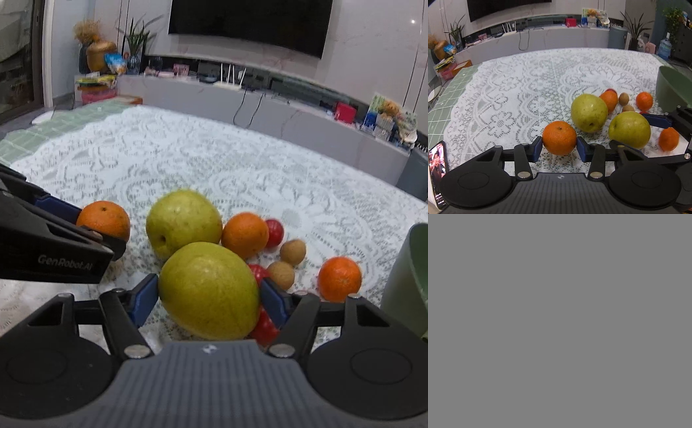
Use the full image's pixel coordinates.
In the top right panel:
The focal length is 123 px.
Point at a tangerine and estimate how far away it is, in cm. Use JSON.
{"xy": [559, 138], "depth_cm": 13.3}
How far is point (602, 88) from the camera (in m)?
0.295
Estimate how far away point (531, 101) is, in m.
0.270
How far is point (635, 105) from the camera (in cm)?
25.3
